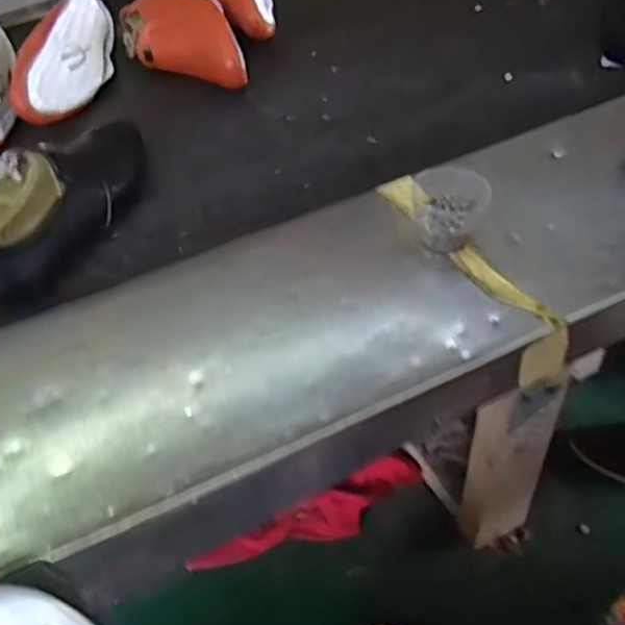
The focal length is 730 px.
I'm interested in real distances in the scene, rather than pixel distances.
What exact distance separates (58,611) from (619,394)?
118.7cm

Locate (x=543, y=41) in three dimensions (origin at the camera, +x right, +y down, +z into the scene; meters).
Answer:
(0.302, -0.357, 0.980)

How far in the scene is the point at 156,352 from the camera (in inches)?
22.44

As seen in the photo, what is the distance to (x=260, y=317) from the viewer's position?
0.593 meters

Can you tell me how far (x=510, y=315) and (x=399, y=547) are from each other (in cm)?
73.3

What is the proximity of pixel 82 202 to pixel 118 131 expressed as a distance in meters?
0.132

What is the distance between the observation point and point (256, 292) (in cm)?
61.5

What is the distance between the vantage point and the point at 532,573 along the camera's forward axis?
3.860ft

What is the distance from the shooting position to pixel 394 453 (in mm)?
1227

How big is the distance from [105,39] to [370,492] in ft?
2.664

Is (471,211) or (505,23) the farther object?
(505,23)

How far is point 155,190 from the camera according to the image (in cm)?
78.9

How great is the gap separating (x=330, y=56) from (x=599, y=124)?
15.21 inches

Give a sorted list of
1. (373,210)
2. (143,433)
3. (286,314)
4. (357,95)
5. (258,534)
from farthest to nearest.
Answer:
(258,534)
(357,95)
(373,210)
(286,314)
(143,433)

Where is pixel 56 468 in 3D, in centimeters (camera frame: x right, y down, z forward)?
(-18.0, 11.0, 50.2)

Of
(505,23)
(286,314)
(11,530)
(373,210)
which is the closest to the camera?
(11,530)

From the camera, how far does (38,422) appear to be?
0.528 meters

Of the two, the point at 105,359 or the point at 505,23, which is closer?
the point at 105,359

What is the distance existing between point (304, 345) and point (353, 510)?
0.716 meters

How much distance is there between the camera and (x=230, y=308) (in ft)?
1.971

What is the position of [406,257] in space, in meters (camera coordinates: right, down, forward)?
(0.082, -0.048, 0.644)

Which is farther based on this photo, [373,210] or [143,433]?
[373,210]

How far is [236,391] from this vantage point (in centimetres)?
54.3
